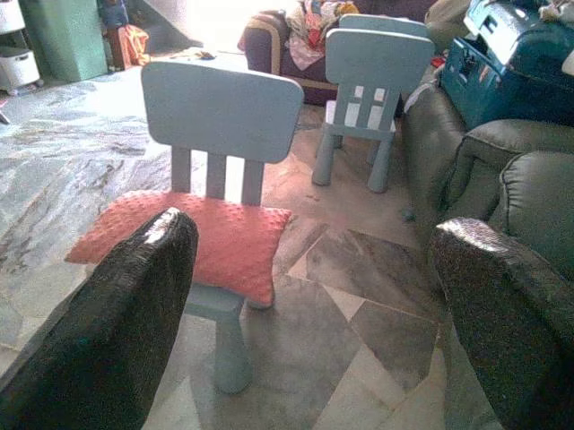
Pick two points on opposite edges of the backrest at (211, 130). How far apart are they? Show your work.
Real size ≈ 34.1 cm
Opposite edges: (148, 119), (290, 144)
Size in the image = √((290 − 148)² + (144 − 119)²) = 144 px
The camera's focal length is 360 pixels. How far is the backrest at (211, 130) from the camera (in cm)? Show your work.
Depth = focal length × real size ÷ size in the image = 360 × 34.1 ÷ 144 = 85.2 cm
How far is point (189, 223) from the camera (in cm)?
9.5
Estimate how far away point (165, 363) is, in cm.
8.4
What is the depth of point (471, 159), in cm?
93.5
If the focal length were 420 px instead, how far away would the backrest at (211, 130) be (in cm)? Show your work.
Depth = focal length × real size ÷ size in the image = 420 × 34.1 ÷ 144 = 99.5 cm
